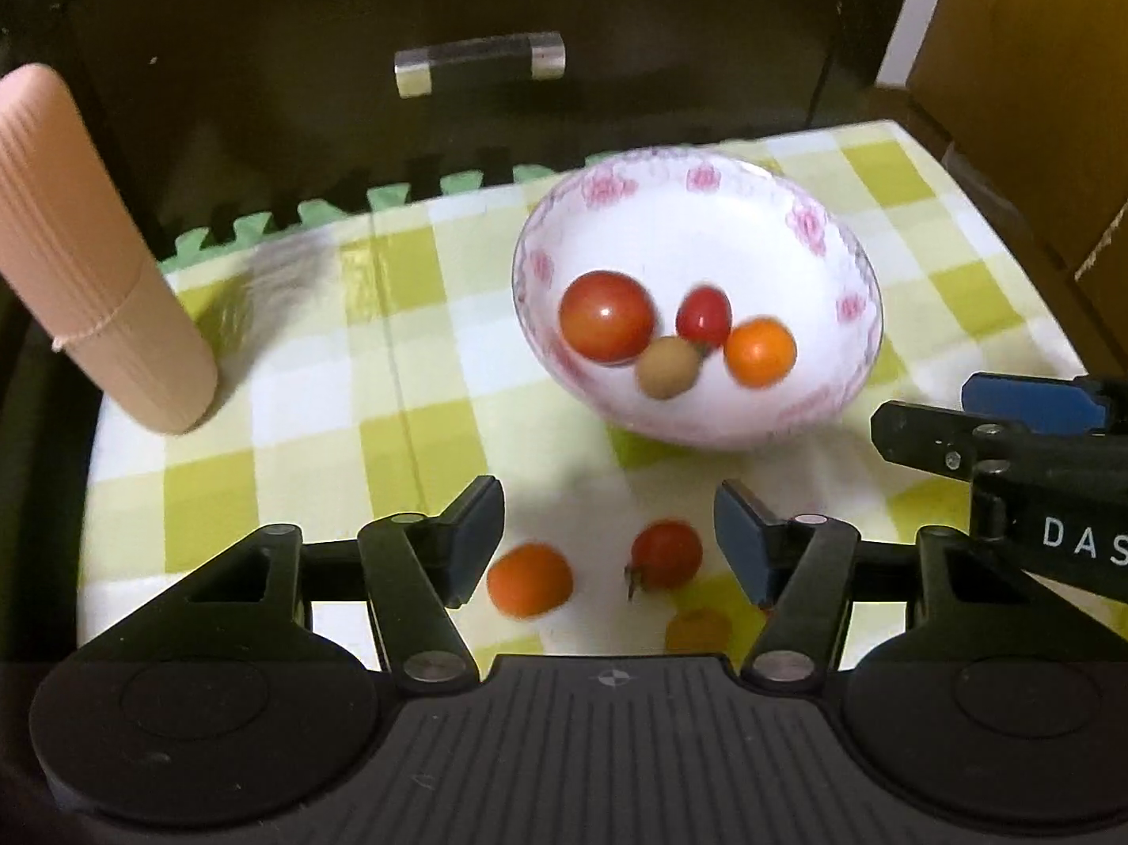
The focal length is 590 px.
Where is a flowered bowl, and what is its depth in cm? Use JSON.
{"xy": [674, 218], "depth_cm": 32.8}
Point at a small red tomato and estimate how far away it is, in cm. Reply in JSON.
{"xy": [704, 318], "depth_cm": 27.1}
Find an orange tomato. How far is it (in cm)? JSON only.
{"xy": [761, 350], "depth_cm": 25.9}
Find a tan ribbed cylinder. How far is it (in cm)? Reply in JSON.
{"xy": [146, 361], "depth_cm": 19.5}
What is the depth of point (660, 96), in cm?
34.2
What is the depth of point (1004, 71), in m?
0.641
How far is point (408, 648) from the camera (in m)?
0.064
